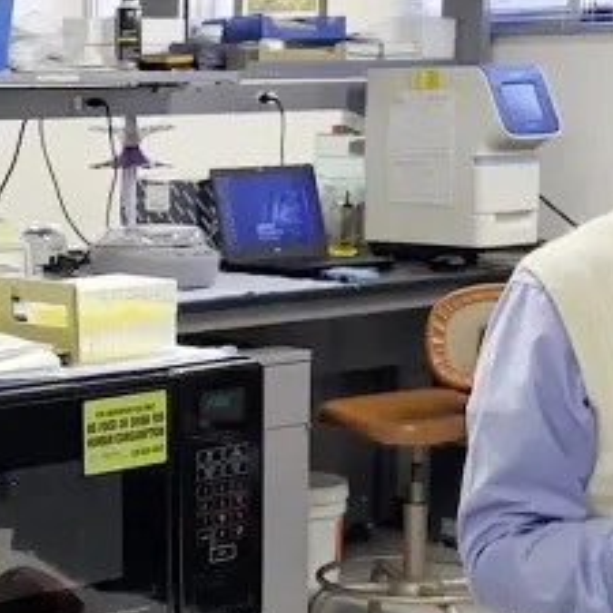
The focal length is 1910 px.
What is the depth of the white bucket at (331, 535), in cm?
462.5
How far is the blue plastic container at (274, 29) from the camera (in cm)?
488.7
